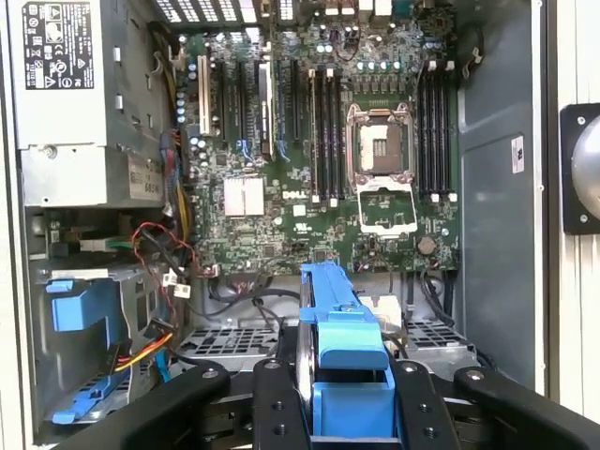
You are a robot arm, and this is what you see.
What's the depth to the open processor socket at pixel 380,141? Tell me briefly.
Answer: Somewhere near 43.9 cm.
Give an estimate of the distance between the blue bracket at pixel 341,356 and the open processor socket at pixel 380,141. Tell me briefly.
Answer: The distance is about 37.7 cm.
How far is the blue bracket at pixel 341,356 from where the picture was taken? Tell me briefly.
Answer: Around 9.8 cm.
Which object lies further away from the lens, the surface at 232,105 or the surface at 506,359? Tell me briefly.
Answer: The surface at 232,105 is more distant.
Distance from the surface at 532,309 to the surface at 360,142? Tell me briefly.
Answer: Somewhere around 24.6 cm.
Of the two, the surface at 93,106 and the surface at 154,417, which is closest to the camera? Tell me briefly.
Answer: The nearer one is the surface at 154,417.
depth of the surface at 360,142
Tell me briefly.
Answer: About 43.6 cm from the camera.
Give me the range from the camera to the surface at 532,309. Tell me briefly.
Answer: Its depth is about 30.2 cm.
